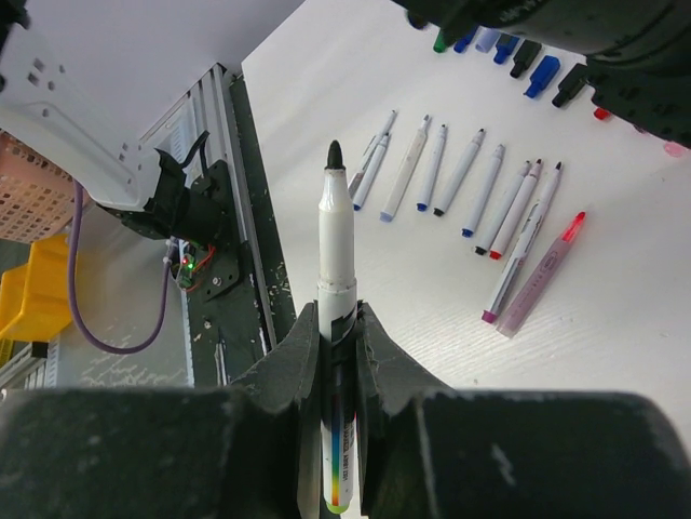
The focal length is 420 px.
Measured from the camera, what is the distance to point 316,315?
0.415 ft

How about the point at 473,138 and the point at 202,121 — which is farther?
the point at 202,121

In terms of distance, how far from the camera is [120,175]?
38.0 centimetres

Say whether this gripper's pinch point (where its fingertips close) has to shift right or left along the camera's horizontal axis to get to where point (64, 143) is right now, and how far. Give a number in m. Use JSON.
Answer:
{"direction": "left", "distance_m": 0.212}

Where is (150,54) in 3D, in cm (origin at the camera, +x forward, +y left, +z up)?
(65.5, 30.5, 32.3)

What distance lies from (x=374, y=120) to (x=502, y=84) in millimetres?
134

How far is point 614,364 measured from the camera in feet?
0.881

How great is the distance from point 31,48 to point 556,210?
377 mm

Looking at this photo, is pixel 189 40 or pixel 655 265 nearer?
pixel 655 265

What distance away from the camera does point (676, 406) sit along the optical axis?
0.246m

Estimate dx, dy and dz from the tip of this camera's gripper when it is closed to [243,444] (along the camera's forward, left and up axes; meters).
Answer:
(-0.108, 0.008, -0.001)

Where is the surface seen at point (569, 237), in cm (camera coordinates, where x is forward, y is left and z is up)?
(29.9, -16.0, 1.7)

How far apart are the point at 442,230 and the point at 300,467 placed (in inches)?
12.68

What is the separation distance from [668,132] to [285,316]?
36.4cm

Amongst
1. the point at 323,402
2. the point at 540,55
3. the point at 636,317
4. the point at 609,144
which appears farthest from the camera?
the point at 540,55

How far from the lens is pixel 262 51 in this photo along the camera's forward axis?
622 mm

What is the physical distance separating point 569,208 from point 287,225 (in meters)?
0.290

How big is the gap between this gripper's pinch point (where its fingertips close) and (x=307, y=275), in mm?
296

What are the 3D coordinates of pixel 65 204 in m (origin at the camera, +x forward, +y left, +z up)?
(0.803, 0.539, 0.108)

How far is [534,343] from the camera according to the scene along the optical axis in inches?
11.78

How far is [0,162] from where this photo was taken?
692 mm

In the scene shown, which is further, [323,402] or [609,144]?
[609,144]

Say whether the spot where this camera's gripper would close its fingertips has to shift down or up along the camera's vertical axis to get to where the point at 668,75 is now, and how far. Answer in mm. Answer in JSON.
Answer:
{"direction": "up", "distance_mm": 96}

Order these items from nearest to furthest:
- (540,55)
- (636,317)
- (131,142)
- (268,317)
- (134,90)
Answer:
(636,317) → (540,55) → (131,142) → (268,317) → (134,90)

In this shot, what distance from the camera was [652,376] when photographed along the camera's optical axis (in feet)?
0.840

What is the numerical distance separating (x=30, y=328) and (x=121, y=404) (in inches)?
32.91

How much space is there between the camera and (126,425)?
0.033m
